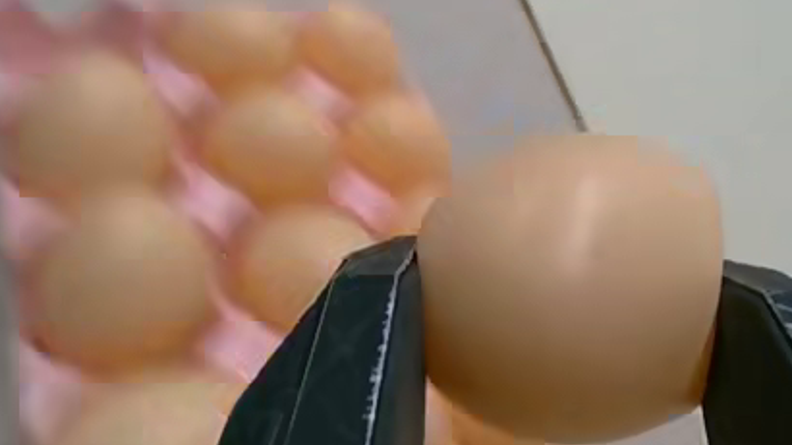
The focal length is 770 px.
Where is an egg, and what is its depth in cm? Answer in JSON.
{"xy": [572, 258], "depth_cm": 8.4}
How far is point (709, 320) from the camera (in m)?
0.09
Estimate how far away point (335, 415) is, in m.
0.06
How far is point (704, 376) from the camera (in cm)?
8.9
